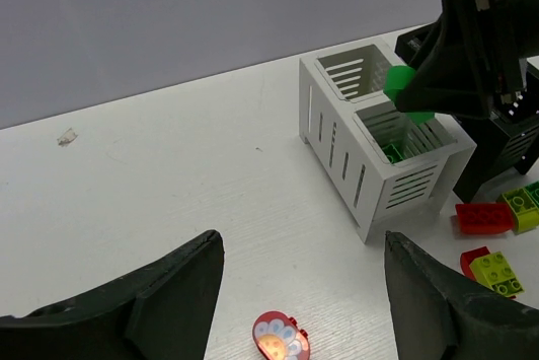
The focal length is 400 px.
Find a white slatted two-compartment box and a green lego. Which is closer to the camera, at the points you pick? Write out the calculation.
White slatted two-compartment box: pixel (390, 165), depth ≈ 36.9 cm
Green lego: pixel (525, 211), depth ≈ 47.2 cm
Compare the depths: 36.9 < 47.2
Closer to the camera: white slatted two-compartment box
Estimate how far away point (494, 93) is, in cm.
29.3
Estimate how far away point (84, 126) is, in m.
0.56
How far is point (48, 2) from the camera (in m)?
0.46
